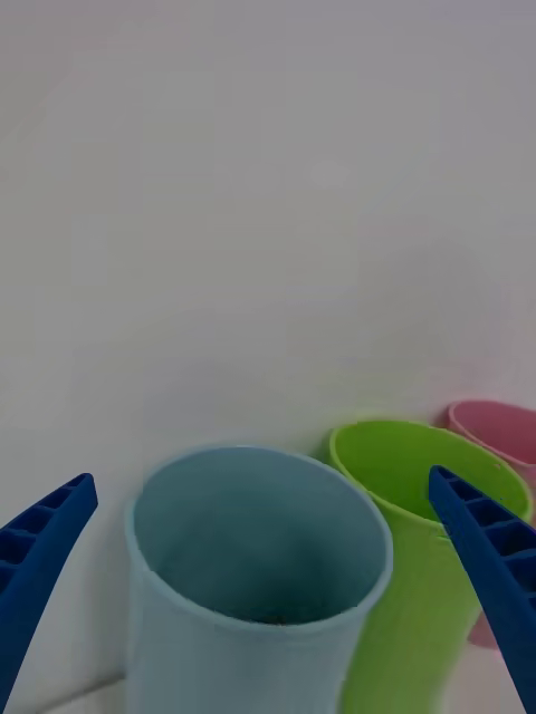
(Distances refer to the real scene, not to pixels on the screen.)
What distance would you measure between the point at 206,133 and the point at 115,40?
2.41 inches

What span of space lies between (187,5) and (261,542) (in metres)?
0.36

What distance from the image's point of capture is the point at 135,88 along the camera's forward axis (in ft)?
0.75

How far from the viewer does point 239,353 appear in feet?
1.05

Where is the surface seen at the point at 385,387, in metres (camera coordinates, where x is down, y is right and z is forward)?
(0.027, 0.116, 0.425)

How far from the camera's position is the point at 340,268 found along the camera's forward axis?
0.34 m

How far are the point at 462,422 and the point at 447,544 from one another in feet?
0.78

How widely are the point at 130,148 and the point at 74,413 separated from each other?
160 mm

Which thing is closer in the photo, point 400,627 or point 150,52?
point 150,52

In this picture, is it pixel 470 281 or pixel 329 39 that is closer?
pixel 329 39

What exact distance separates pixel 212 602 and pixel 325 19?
439 millimetres

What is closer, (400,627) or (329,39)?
(329,39)

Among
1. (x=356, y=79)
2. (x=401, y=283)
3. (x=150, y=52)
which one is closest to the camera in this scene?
(x=150, y=52)

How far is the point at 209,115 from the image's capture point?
9.90 inches

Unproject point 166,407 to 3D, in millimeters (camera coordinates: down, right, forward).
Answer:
(34, -69, 307)

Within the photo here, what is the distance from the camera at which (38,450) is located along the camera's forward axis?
0.889ft

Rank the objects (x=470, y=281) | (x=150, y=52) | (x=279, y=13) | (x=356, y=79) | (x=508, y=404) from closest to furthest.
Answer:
1. (x=150, y=52)
2. (x=279, y=13)
3. (x=356, y=79)
4. (x=470, y=281)
5. (x=508, y=404)

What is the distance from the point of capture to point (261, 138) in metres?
0.27

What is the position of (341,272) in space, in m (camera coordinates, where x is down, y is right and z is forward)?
(-0.068, 0.058, 0.343)

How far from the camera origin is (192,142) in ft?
0.83

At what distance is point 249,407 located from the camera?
0.35 m

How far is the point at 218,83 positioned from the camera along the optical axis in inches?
9.76

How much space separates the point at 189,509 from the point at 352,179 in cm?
27.2
